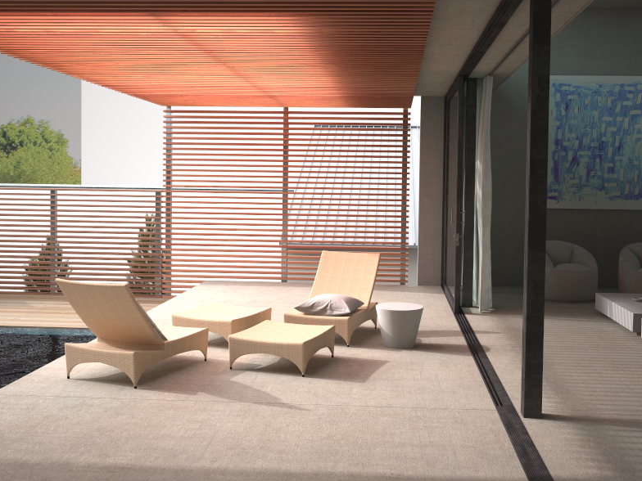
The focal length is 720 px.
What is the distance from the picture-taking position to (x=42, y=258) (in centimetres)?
1272

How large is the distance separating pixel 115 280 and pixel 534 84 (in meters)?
8.74

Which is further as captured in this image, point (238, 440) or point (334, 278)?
point (334, 278)

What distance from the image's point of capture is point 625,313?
25.7 feet

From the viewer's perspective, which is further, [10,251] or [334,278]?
[10,251]

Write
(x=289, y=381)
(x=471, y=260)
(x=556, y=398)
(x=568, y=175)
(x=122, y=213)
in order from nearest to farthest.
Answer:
(x=556, y=398) → (x=289, y=381) → (x=471, y=260) → (x=568, y=175) → (x=122, y=213)

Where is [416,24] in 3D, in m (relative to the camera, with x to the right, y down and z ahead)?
(0.69, -1.57, 5.16)

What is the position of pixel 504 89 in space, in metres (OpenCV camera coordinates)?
(2.83, -2.34, 11.00)

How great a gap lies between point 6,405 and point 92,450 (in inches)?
48.3

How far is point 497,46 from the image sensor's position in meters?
6.93

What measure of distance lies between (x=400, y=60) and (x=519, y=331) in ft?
10.6

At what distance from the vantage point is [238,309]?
7.63 m

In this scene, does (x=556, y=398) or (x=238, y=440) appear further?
(x=556, y=398)

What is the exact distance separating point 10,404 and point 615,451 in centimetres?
411

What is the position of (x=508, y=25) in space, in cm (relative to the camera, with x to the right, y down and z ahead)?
(159, -183, 601)

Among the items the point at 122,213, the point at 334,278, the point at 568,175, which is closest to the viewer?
the point at 334,278

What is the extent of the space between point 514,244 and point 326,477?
25.7ft

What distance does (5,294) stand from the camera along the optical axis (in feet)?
39.8

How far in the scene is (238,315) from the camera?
730 centimetres

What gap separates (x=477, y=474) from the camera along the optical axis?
13.4 feet

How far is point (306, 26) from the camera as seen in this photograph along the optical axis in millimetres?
5335

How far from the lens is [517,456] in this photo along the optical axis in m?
4.34

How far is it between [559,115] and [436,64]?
3691 mm
